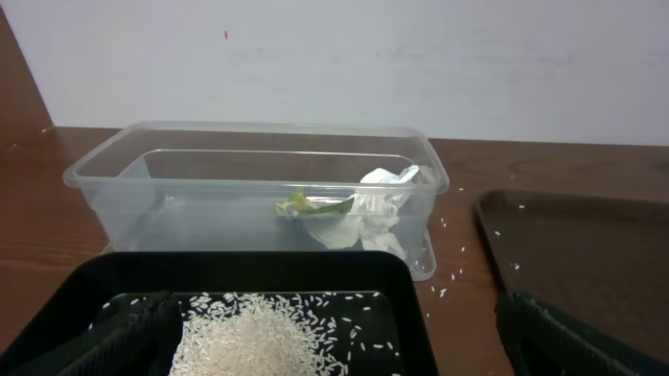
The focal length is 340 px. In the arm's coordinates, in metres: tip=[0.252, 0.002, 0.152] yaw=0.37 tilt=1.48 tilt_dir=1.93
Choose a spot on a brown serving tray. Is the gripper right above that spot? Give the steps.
Brown serving tray: at (577, 247)
Spot straight below the gripper: below the image
Error right in the image ≈ 0.268 m
Error up in the image ≈ 0.216 m
Image right, in the arm's axes = (cos(yaw), sin(yaw)) = (cos(0.37), sin(0.37)) = (0.932, 0.362)
Image up, in the arm's axes = (-sin(yaw), cos(yaw)) = (-0.362, 0.932)
Move = error right × image right + error up × image up = 0.268 × (0.932, 0.362) + 0.216 × (-0.362, 0.932) = (0.172, 0.298) m
New position = tip + move = (0.252, 0.002) + (0.172, 0.298) = (0.424, 0.300) m
Length of the move = √(0.172² + 0.298²) = 0.344 m
Lined up (within 0.02 m)? 0.344 ≥ 0.02, so no
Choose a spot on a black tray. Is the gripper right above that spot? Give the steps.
Black tray: at (121, 276)
Spot straight below the gripper: below the image
Error right in the image ≈ -0.179 m
Error up in the image ≈ 0.146 m
Image right, in the arm's axes = (cos(yaw), sin(yaw)) = (cos(0.37), sin(0.37)) = (0.932, 0.362)
Image up, in the arm's axes = (-sin(yaw), cos(yaw)) = (-0.362, 0.932)
Move = error right × image right + error up × image up = -0.179 × (0.932, 0.362) + 0.146 × (-0.362, 0.932) = (-0.220, 0.071) m
New position = tip + move = (0.252, 0.002) + (-0.220, 0.071) = (0.032, 0.073) m
Length of the move = √((-0.220)² + 0.071²) = 0.231 m
Lined up (within 0.02 m)? 0.231 ≥ 0.02, so no
